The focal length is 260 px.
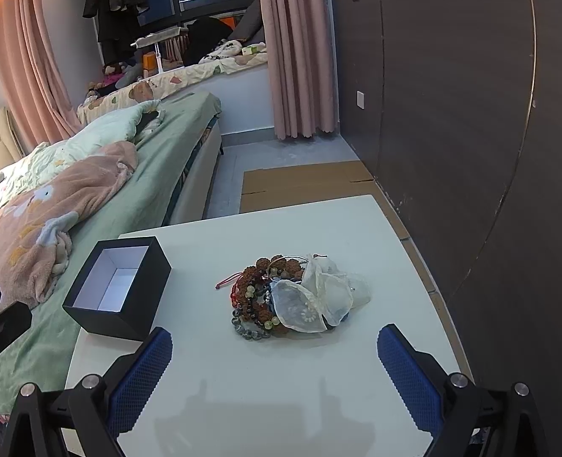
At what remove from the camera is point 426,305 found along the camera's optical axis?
9.58 inches

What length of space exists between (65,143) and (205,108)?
0.763 m

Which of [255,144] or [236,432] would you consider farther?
[255,144]

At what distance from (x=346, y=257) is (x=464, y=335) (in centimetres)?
60.4

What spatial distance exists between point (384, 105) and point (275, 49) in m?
0.776

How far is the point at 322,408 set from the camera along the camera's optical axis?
185 millimetres

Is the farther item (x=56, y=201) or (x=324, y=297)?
(x=56, y=201)

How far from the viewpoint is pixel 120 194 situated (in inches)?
21.77

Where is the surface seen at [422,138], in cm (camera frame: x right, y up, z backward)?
(48.3, 31.7, -76.0)

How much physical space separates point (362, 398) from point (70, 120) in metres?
2.323

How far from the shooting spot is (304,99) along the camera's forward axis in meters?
1.515

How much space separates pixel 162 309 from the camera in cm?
28.4

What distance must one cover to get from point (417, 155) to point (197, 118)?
3.097 feet

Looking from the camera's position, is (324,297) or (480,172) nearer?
(324,297)

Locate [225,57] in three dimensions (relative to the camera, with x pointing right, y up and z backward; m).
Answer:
(-0.370, 1.199, -1.499)

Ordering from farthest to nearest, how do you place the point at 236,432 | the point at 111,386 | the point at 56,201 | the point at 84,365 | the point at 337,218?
the point at 56,201
the point at 337,218
the point at 84,365
the point at 236,432
the point at 111,386

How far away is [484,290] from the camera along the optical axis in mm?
509

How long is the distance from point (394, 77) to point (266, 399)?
1.100 m

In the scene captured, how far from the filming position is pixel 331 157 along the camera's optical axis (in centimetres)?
153.0

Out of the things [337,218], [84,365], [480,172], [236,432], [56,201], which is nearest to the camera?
[236,432]

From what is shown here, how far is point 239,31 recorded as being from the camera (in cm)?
152.8

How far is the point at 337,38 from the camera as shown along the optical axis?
4.331 feet

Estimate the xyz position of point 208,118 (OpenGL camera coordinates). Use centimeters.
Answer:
(-38.7, 60.7, -129.7)
